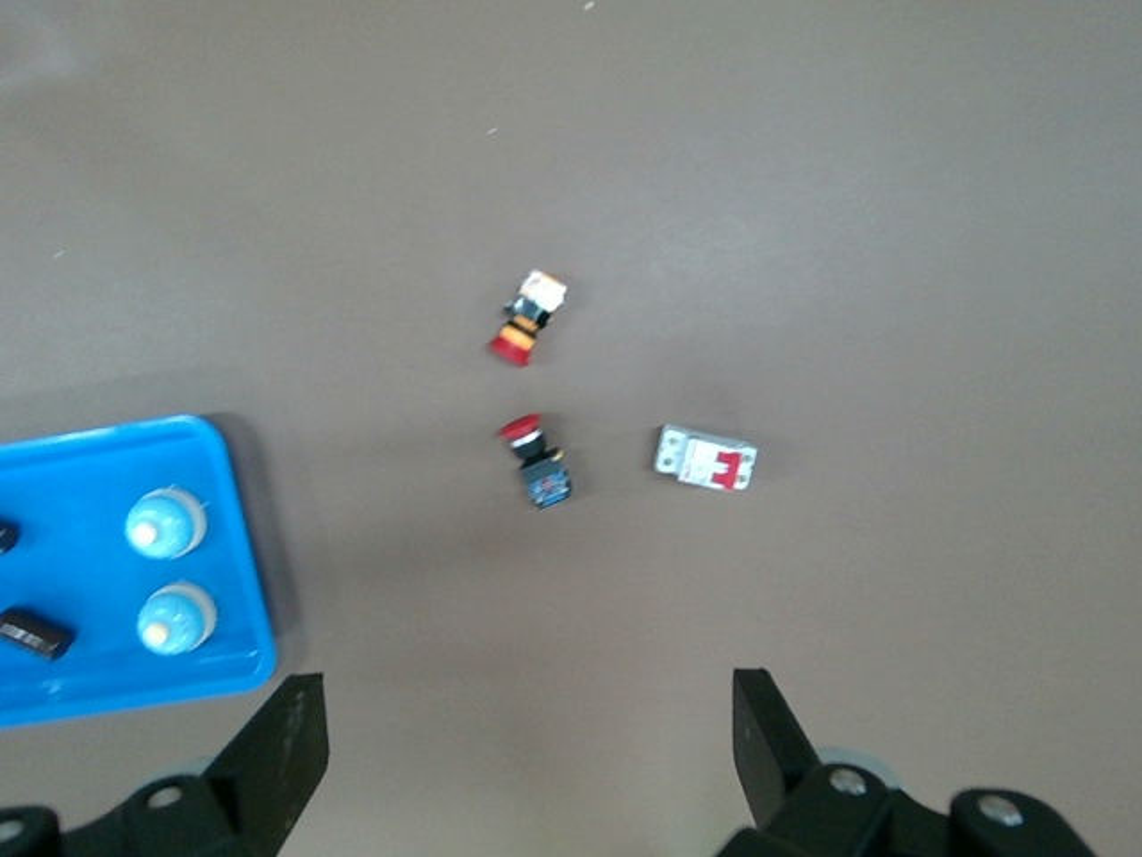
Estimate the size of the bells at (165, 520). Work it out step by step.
Real size ≈ 6.4 cm
Edge pixels: (165, 488), (165, 559)
Size in the image = 559 - 488 = 71 px
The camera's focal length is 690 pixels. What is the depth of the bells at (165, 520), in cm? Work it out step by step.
Depth = focal length · real size / size in the image = 690 · 6.4 / 71 = 62.2 cm
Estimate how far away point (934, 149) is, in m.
0.573
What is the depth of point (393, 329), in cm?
61.3
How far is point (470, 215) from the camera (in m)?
0.596
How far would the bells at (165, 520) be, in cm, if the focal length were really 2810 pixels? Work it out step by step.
Depth = focal length · real size / size in the image = 2810 · 6.4 / 71 = 253.3 cm
